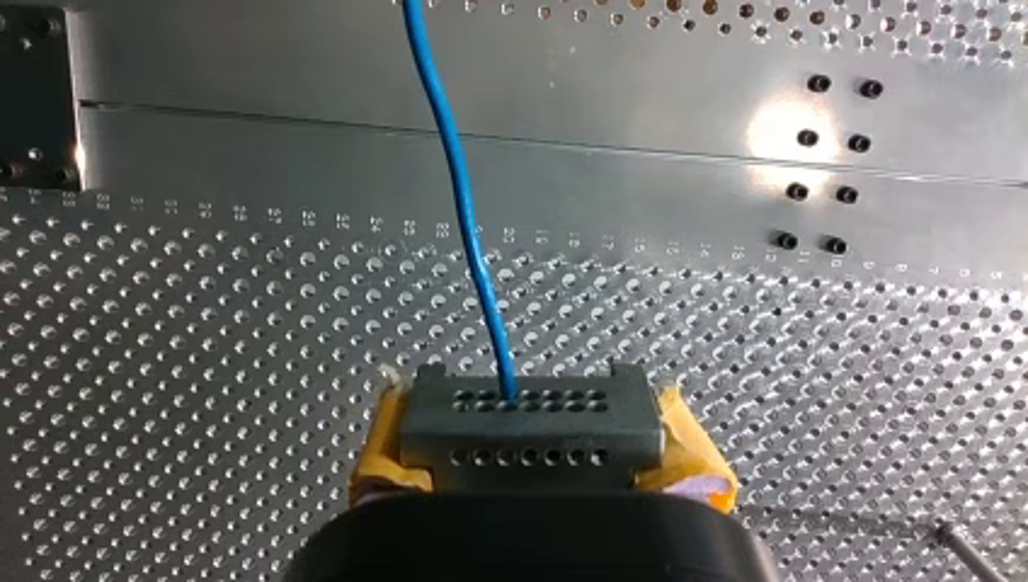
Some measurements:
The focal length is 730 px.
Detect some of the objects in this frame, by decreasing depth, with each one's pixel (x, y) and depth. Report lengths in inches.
1. black screw: [66, 175], 16.5 in
2. black metal plate: [37, 100], 16.2 in
3. black screw: [47, 27], 15.7 in

